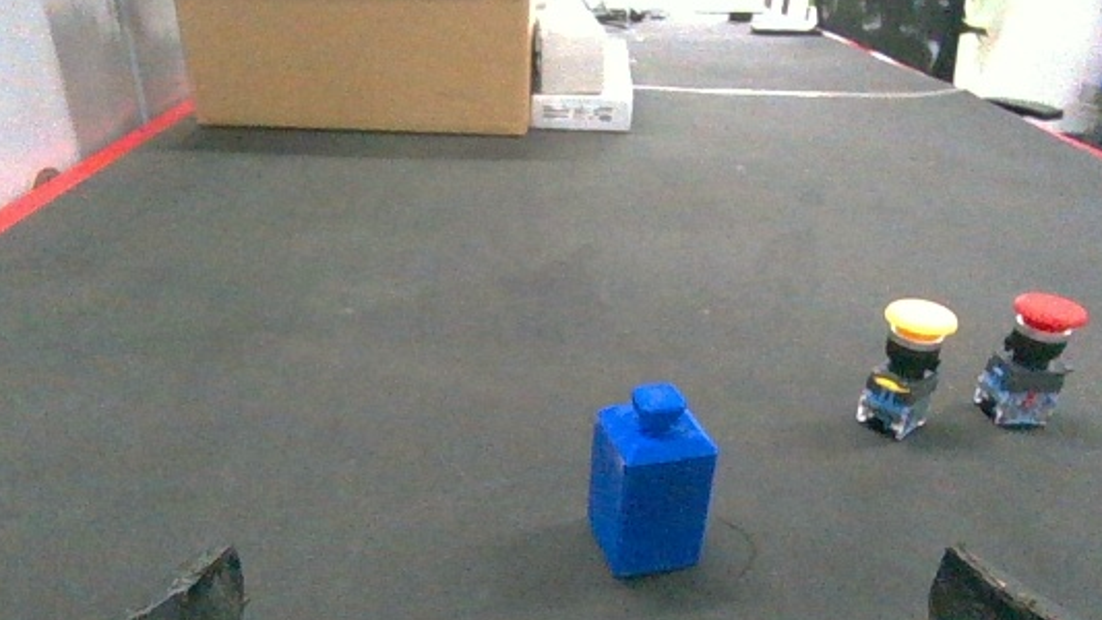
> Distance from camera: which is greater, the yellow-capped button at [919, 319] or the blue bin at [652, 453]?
yellow-capped button
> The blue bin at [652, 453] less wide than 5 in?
yes
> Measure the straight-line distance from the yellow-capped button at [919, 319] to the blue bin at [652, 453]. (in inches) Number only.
8
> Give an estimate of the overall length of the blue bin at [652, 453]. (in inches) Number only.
4
